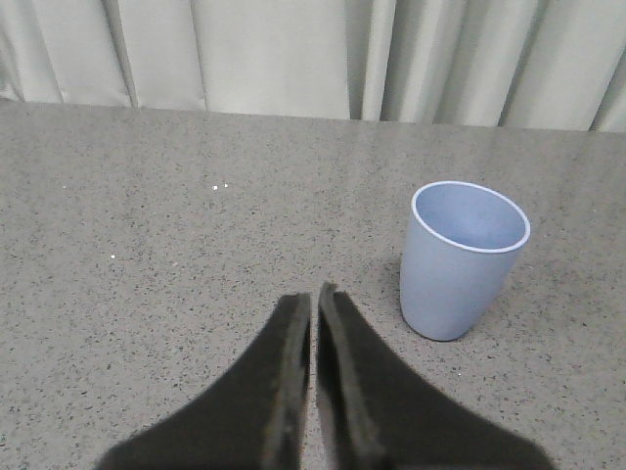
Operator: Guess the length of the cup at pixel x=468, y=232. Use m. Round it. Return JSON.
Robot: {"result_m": 0.12}
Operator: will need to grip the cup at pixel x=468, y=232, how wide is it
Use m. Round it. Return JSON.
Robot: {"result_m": 0.07}
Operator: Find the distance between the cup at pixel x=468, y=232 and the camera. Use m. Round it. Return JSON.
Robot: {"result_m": 0.37}
